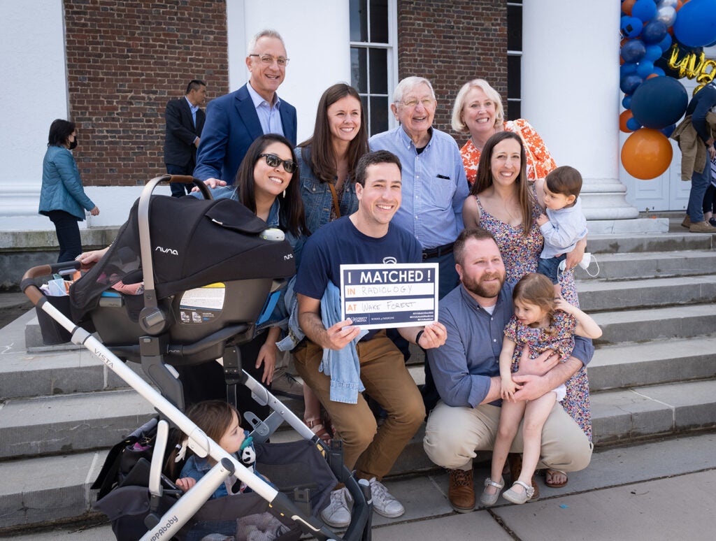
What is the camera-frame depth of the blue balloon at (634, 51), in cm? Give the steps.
Edges: (620, 51), (645, 51)
True span parallel to the image plane ≈ 30.4 cm
Span in pixels = 645 − 620 = 25 px
Focal length ≈ 580 px
Depth = focal length × true span / span in pixels = 580 × 30.4 / 25 = 705.3 cm
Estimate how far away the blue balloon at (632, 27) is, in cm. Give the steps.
Edges: (620, 26), (643, 26)
True span parallel to the image plane ≈ 27.5 cm
Span in pixels = 643 − 620 = 23 px
Depth = focal length × true span / span in pixels = 580 × 27.5 / 23 = 693.5 cm
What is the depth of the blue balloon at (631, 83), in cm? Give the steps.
Edges: (620, 81), (643, 81)
True span parallel to the image plane ≈ 27.7 cm
Span in pixels = 643 − 620 = 23 px
Depth = focal length × true span / span in pixels = 580 × 27.7 / 23 = 698.5 cm
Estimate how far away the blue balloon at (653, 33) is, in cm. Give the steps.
Edges: (642, 32), (668, 32)
True span parallel to the image plane ≈ 30.5 cm
Span in pixels = 668 − 642 = 26 px
Depth = focal length × true span / span in pixels = 580 × 30.5 / 26 = 680.4 cm
